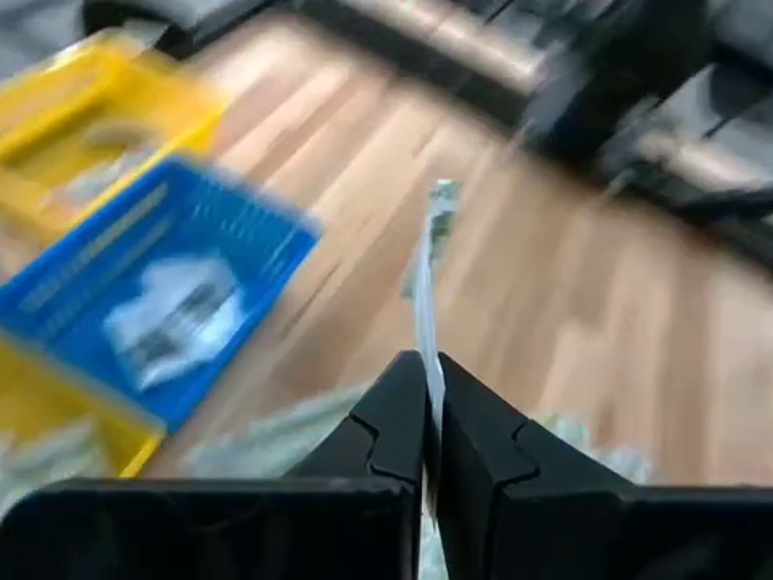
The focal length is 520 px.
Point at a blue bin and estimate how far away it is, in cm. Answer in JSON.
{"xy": [186, 210], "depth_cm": 36.1}
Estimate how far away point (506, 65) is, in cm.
61.8
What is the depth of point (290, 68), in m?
0.525
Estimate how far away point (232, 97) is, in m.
0.476
